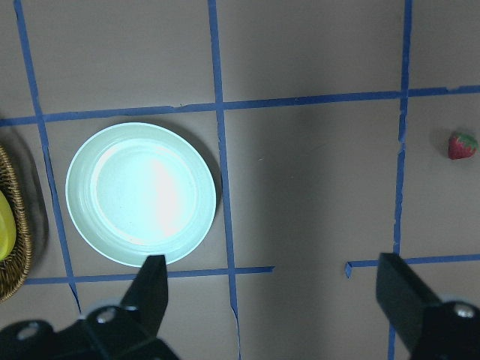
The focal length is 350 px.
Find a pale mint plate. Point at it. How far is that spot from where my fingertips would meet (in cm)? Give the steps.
Where the fingertips would meet: at (271, 263), depth ≈ 15.9 cm
Pale mint plate: at (140, 187), depth ≈ 47.5 cm
Forward = object depth − fingertip depth = 47.5 − 15.9 = 31.6 cm
Right of the fingertips ≈ -15.4 cm
Down from the fingertips ≈ -2.6 cm
Distance = √(forward² + right² + down²) = √(31.6² + (-15.4)² + (-2.6)²) = 35.2 cm
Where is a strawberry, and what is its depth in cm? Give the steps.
Location: (462, 144)
Edges: (463, 133), (463, 157)
Apparent size = 157 − 133 = 24 px
True size ≈ 3.0 cm
Depth = focal length × true size / apparent size = 350 × 3.0 / 24 = 43.8 cm
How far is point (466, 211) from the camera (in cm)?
49.0
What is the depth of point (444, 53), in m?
0.436
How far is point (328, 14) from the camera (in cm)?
42.5
